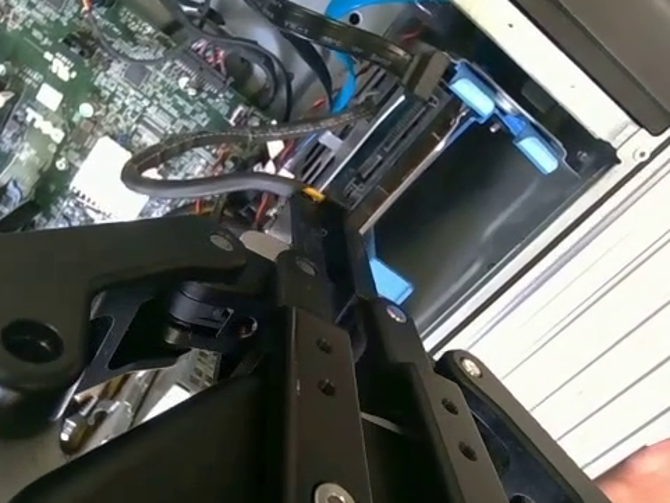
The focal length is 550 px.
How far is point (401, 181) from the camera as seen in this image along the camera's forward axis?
0.210 meters

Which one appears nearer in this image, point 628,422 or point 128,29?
point 128,29

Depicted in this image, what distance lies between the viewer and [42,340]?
72 millimetres

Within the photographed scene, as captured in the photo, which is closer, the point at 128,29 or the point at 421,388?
the point at 421,388

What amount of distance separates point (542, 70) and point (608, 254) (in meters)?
0.252

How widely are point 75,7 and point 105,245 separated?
27.9 centimetres

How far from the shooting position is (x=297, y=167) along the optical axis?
0.890 feet

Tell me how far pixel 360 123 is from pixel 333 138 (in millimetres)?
19

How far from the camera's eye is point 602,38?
0.170m

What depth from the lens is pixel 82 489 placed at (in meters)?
0.059

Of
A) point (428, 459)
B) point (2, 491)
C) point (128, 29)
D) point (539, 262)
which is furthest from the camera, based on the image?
point (128, 29)

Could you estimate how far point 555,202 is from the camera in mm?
208

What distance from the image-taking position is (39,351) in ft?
0.230

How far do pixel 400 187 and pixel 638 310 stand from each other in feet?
0.913

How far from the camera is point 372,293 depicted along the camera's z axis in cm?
13.3

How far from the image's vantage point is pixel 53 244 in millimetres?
85

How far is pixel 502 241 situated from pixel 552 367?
24.2 centimetres

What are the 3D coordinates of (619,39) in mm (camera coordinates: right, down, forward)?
(85, -63, 170)

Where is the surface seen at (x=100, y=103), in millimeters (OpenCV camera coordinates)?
(-143, -90, 329)

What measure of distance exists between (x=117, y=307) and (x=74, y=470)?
0.034 meters

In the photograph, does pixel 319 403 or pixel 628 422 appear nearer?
pixel 319 403

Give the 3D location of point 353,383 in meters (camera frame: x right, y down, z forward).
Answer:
(0.003, 0.021, 0.089)

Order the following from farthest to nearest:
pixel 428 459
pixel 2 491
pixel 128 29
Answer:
pixel 128 29 → pixel 428 459 → pixel 2 491
